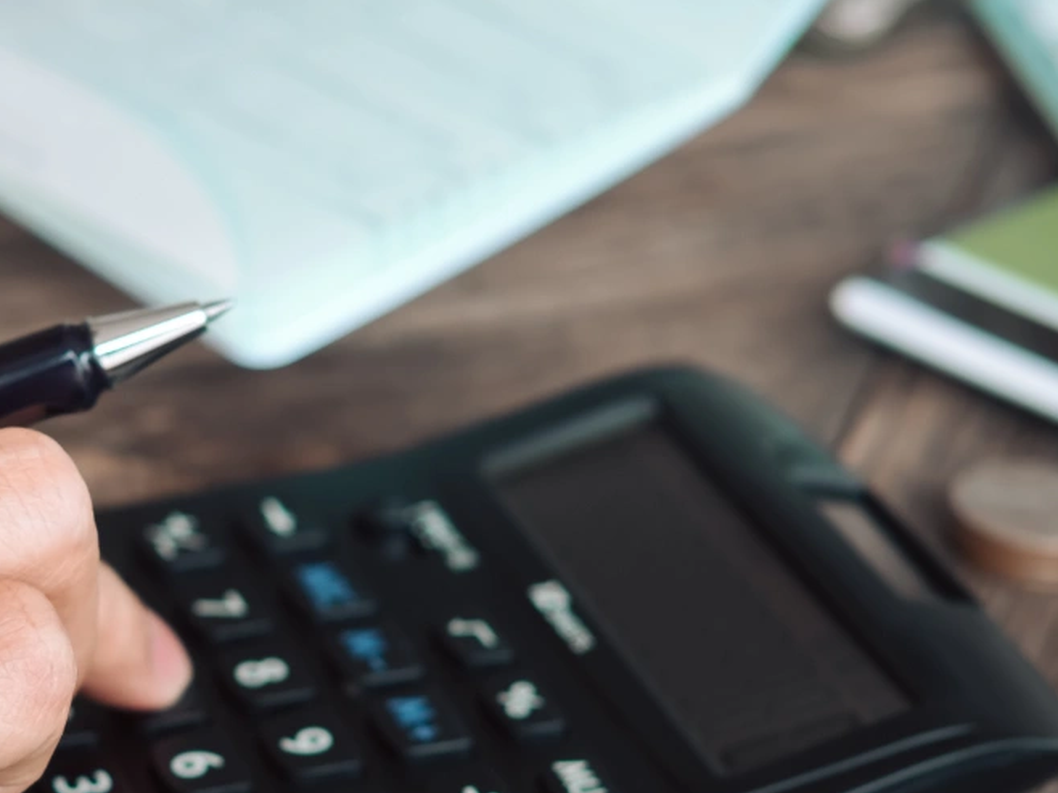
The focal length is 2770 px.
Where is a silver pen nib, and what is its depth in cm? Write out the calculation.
Location: (148, 335)
Opposite edges: (94, 354), (230, 304)
Apparent size = √((230 − 94)² + (354 − 304)²) = 145 px
Real size ≈ 1.6 cm
Distance from the camera = focal length × real size ÷ apparent size = 2770 × 1.6 ÷ 145 = 30.6 cm
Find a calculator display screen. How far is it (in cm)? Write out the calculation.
Location: (698, 599)
Opposite edges: (549, 457), (844, 735)
Apparent size = √((844 − 549)² + (735 − 457)²) = 405 px
Real size ≈ 4.8 cm
Distance from the camera = focal length × real size ÷ apparent size = 2770 × 4.8 ÷ 405 = 32.8 cm
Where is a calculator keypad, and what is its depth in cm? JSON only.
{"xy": [301, 737], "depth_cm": 31.2}
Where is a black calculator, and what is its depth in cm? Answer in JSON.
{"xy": [486, 724], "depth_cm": 31.6}
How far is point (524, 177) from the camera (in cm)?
39.2
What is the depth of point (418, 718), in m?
0.314
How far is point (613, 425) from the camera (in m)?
0.356
